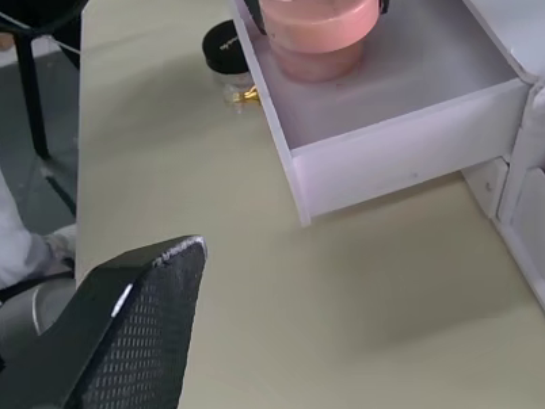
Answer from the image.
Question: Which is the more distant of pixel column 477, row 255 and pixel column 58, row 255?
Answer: pixel column 58, row 255

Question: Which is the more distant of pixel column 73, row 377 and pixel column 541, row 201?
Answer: pixel column 541, row 201

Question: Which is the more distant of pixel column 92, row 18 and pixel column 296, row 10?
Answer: pixel column 92, row 18

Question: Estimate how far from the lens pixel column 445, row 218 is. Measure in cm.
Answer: 31.4

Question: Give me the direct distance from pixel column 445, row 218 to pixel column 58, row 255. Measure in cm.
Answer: 99.0

